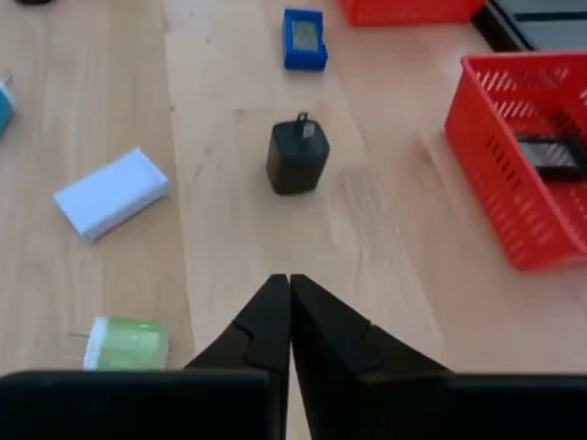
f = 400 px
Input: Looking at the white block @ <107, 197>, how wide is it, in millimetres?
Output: ~36 millimetres
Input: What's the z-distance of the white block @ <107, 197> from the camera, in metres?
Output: ~0.241 metres
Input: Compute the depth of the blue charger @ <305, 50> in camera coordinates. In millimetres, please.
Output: ~324 millimetres
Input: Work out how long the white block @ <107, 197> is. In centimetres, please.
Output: ~6.0 centimetres
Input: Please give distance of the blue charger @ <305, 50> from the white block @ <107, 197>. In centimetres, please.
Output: ~20.0 centimetres
